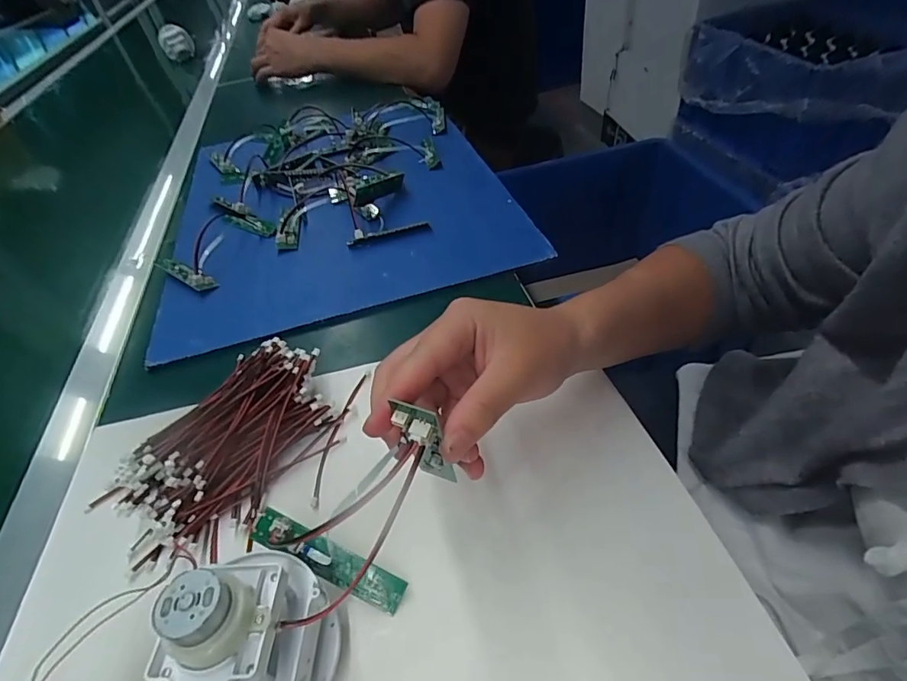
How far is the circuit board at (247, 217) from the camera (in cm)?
54.0
